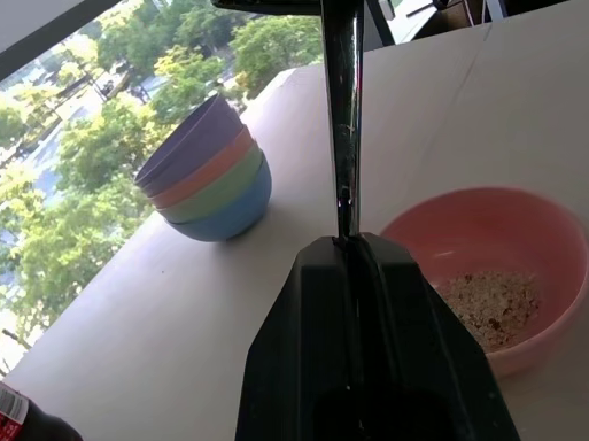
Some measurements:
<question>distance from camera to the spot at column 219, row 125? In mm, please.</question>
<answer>426 mm, roughly.</answer>
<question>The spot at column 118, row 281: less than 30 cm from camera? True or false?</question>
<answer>False.</answer>
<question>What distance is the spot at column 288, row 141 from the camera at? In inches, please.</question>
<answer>Roughly 22.1 in from the viewpoint.</answer>
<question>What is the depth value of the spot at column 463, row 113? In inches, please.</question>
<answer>The depth is 17.0 in.</answer>
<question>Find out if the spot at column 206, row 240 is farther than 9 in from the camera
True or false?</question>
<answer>True.</answer>
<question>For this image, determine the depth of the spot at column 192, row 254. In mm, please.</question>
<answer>It's 470 mm away.</answer>
